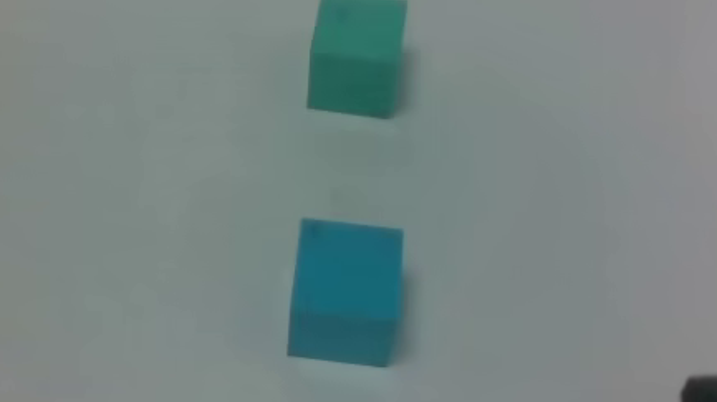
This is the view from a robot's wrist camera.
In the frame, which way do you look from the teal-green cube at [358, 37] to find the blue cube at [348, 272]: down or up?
down
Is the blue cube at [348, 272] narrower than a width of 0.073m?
Yes.
